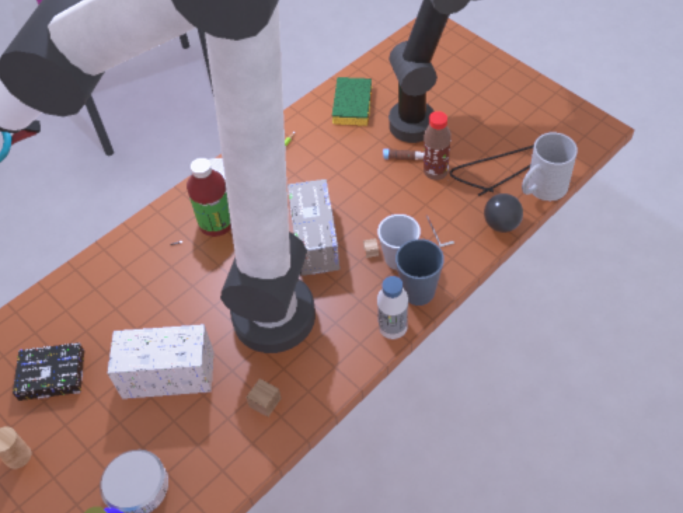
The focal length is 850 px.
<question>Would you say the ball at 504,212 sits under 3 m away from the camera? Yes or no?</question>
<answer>Yes.</answer>
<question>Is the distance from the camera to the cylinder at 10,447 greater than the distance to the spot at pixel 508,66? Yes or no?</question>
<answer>No.</answer>
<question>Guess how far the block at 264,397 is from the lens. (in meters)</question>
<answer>1.26</answer>
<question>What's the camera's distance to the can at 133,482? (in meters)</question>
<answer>1.20</answer>
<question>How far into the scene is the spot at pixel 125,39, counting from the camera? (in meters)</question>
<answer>0.89</answer>
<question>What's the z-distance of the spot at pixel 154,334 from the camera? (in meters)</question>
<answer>1.27</answer>
